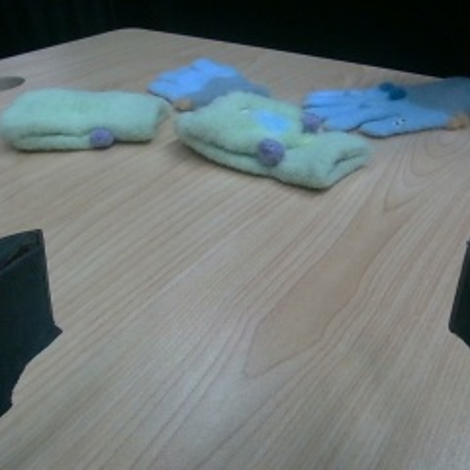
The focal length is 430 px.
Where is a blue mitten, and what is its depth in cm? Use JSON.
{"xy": [392, 110], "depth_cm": 31.1}
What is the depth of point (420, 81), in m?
0.391
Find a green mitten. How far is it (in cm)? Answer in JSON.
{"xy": [249, 132], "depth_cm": 25.8}
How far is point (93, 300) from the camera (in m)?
0.181
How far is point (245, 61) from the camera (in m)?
0.455
